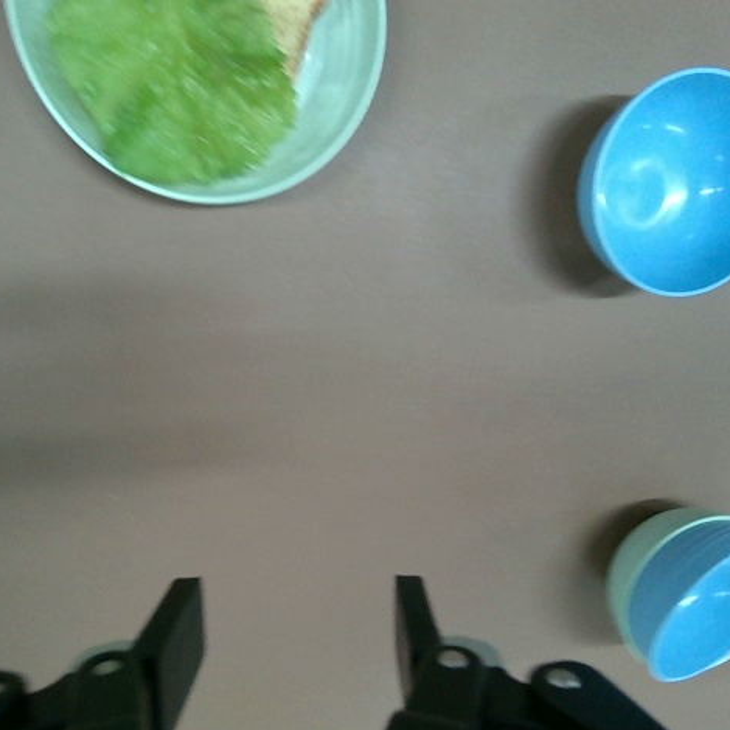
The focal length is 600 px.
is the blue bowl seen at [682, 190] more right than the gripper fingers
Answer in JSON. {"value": true}
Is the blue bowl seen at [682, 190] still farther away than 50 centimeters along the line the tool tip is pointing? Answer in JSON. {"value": false}
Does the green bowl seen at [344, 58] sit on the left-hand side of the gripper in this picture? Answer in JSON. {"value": false}
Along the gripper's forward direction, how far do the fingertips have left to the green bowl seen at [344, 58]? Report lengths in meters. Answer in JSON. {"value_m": 0.215}
